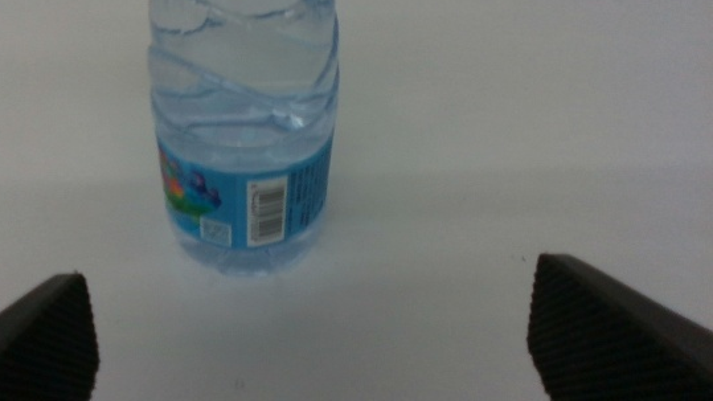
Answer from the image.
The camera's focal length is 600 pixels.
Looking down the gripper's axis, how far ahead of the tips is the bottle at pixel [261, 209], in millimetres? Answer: 86 millimetres
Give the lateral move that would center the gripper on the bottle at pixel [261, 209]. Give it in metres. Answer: 0.016 metres to the left
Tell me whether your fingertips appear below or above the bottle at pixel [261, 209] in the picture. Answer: below
